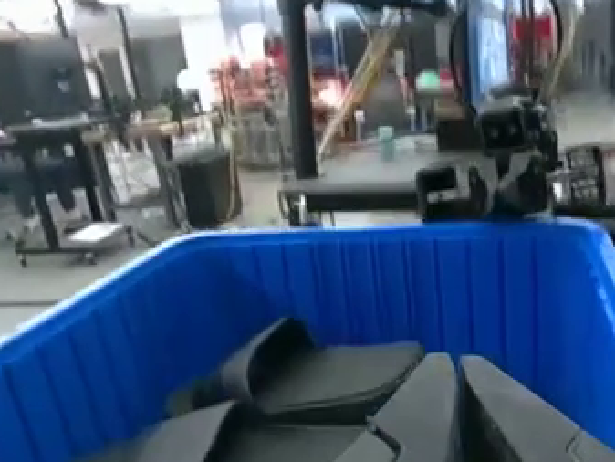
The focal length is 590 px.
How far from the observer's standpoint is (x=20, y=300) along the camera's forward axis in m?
3.19

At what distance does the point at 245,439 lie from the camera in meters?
0.50

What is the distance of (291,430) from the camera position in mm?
509

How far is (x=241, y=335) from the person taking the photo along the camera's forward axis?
740 millimetres

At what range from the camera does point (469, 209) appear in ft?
2.04

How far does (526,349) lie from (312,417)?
0.832 feet

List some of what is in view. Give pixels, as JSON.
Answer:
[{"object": "bin", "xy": [360, 289]}]

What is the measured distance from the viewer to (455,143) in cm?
60.6

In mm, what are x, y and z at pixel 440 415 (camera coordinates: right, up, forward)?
(18, -24, 75)

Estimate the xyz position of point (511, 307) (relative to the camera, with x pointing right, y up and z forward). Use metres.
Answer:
(0.222, -0.083, 0.615)

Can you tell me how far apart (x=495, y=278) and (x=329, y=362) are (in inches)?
7.86

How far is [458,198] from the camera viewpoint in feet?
2.00

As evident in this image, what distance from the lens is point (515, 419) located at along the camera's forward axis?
0.237 feet
